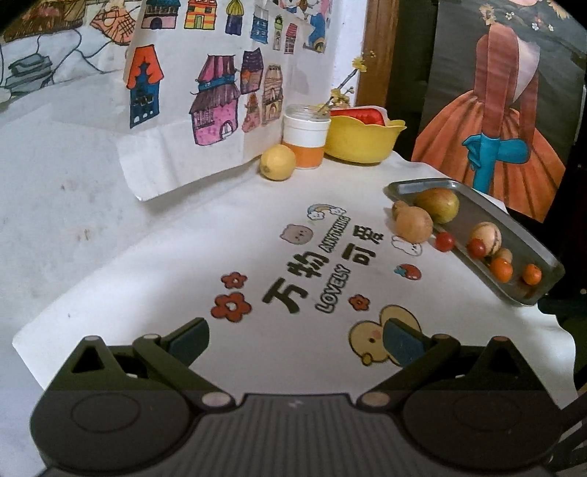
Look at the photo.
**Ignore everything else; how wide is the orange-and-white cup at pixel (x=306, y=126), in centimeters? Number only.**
7.5

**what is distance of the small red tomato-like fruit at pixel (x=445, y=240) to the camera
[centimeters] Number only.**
29.4

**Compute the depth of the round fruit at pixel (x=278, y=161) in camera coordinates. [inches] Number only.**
15.1

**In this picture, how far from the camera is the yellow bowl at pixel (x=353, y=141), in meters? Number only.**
0.473

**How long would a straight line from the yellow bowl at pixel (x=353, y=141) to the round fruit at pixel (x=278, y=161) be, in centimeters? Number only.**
17.8

